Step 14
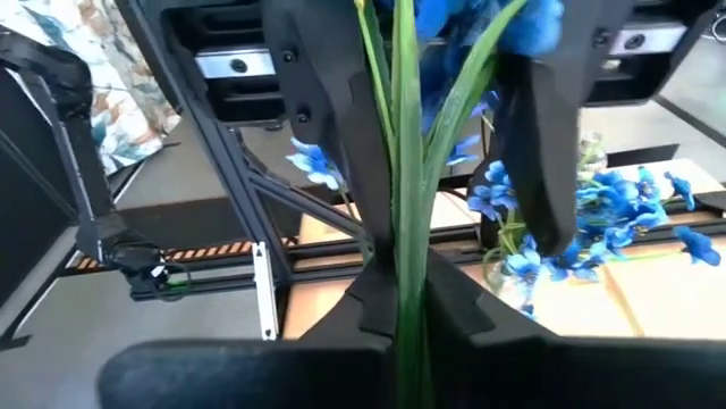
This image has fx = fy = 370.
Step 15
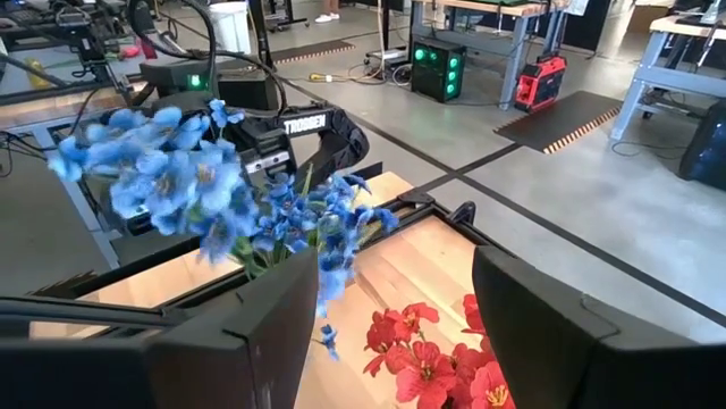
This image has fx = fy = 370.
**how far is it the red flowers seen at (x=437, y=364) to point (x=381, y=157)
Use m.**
2.42m

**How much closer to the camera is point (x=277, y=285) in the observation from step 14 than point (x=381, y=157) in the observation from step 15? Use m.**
1.96m

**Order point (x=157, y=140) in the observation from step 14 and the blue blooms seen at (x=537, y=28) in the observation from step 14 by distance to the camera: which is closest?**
the blue blooms seen at (x=537, y=28) in the observation from step 14

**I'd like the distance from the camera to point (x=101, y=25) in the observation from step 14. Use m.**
2.60m

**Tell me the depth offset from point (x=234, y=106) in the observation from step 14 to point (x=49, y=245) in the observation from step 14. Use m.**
2.04m

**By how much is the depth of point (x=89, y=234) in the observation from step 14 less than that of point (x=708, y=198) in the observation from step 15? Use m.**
1.58m

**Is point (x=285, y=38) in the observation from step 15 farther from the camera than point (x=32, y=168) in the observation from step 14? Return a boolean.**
true

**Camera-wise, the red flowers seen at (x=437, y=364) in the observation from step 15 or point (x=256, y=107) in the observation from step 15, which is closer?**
the red flowers seen at (x=437, y=364) in the observation from step 15

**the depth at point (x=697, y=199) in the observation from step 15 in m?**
2.12m

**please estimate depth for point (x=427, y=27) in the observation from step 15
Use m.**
3.35m

